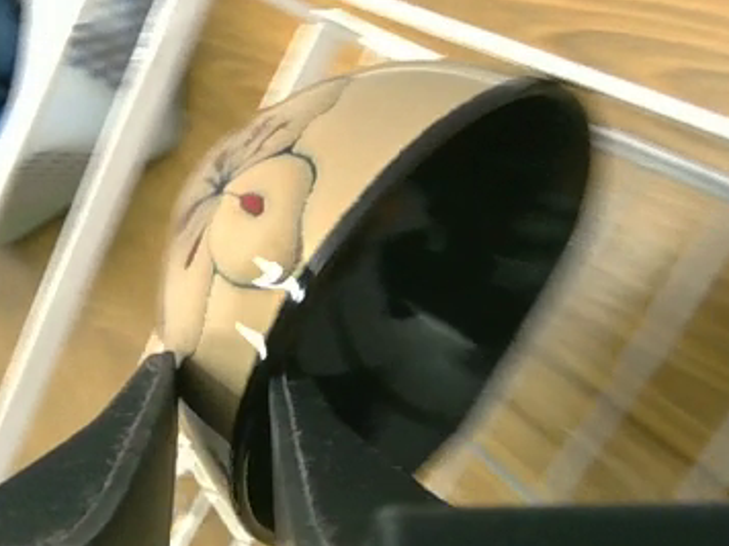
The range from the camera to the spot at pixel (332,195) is 0.122 meters.
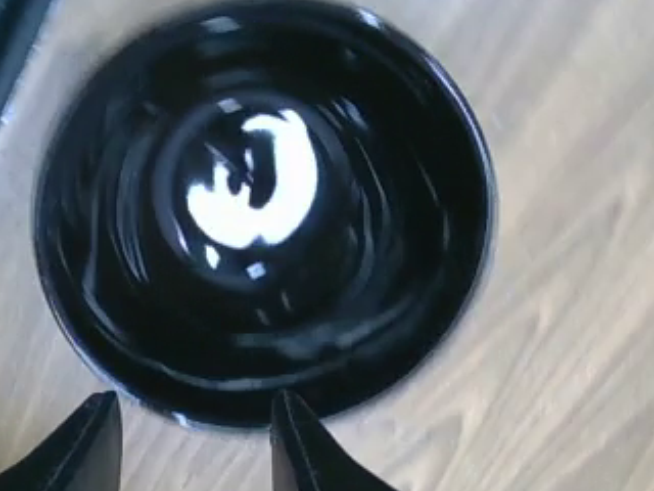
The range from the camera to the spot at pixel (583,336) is 0.293 meters.
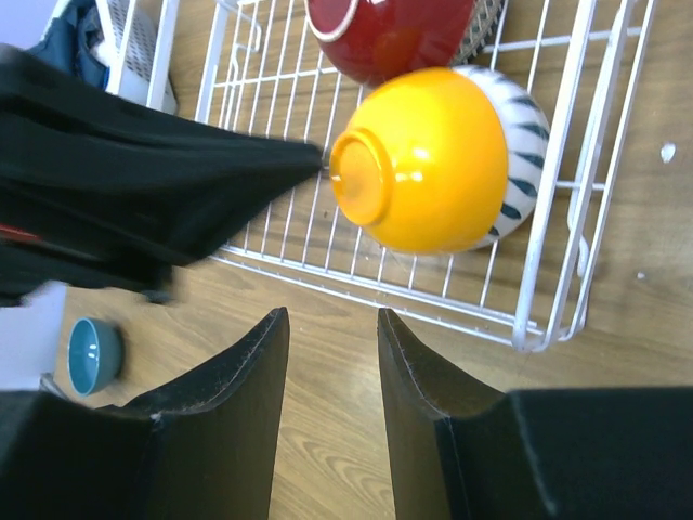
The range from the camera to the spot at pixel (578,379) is 0.269 meters.
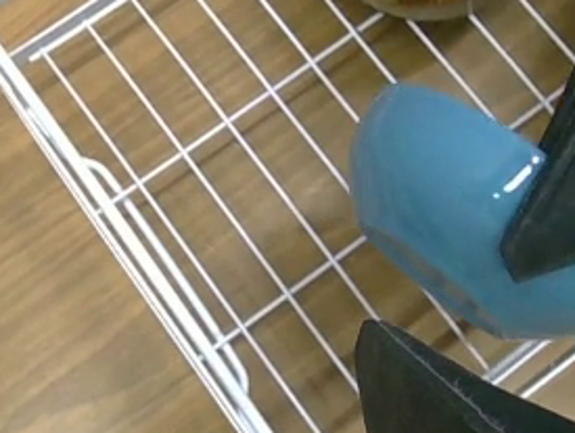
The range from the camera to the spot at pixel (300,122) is 0.453 meters.
